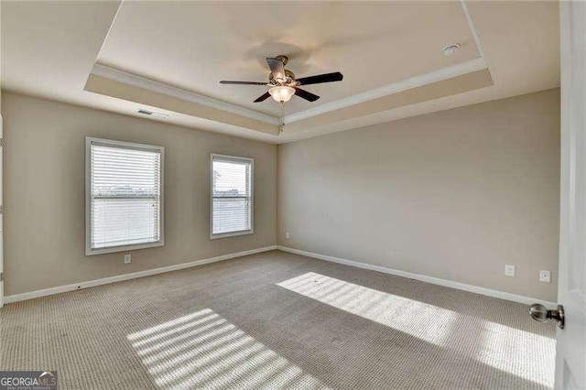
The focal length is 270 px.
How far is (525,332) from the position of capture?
248 centimetres

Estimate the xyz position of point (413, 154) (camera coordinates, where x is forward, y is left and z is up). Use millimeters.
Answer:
(4074, -1791, 606)

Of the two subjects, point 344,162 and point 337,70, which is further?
point 344,162

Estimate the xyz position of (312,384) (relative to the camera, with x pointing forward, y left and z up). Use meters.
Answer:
(1.83, -0.13, -1.27)

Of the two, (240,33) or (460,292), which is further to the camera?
(460,292)

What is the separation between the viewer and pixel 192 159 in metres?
4.72

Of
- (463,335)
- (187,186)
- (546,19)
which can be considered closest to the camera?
(546,19)

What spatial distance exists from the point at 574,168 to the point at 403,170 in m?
3.59

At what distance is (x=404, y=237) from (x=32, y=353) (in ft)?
14.0

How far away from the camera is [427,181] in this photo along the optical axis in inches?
155

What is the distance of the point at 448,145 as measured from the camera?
147 inches

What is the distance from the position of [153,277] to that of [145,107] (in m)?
2.44

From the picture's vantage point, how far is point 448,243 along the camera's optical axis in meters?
3.73

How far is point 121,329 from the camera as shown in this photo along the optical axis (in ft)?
8.32

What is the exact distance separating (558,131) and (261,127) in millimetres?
4019

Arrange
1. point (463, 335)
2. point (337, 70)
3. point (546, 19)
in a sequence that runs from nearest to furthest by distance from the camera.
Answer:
point (546, 19) < point (463, 335) < point (337, 70)

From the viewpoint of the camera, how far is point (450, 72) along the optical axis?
3.16 m

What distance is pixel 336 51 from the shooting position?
2.79 m

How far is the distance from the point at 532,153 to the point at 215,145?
4574 mm

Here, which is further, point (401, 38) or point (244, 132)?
point (244, 132)

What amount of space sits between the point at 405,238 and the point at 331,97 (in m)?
2.40

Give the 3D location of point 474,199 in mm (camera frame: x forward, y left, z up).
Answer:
(3516, -2333, -53)

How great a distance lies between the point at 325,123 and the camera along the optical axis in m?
4.52
